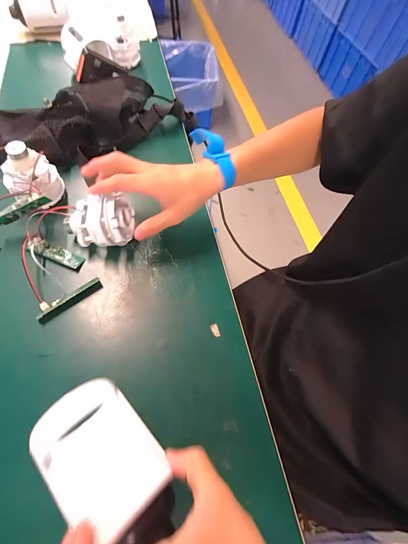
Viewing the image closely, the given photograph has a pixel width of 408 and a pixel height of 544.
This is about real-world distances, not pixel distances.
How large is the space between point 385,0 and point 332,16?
59.7 centimetres

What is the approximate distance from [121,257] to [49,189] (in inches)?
5.52

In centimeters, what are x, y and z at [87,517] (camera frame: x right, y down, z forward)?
(-7.3, 15.1, 16.0)

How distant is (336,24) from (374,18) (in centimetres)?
43.3

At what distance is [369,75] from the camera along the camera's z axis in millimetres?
1893

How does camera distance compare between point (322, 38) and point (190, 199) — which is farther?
point (322, 38)

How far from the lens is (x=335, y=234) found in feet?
1.06

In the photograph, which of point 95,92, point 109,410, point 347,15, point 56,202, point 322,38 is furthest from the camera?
point 322,38

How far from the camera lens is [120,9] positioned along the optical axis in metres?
1.07

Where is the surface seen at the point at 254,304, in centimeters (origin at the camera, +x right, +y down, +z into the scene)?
(6.7, 4.6, 39.1)

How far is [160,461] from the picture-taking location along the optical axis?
19.9cm

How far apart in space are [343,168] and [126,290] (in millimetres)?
286

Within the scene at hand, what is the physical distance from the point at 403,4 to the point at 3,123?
201.2 centimetres

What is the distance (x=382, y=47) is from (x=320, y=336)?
84.61 inches

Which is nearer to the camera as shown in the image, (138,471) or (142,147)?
(138,471)

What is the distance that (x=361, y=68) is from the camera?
1924 millimetres

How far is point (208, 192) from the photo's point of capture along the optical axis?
32.6 cm

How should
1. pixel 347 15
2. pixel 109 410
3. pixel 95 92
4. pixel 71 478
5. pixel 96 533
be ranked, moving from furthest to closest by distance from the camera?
pixel 347 15 → pixel 95 92 → pixel 109 410 → pixel 71 478 → pixel 96 533

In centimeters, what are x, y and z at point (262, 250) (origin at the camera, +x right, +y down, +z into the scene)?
(27.3, -10.5, 134.8)

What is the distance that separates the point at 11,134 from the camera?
0.39 metres

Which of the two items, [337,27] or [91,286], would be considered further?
[337,27]

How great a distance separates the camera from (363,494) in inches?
11.06

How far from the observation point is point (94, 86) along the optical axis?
42.3 centimetres
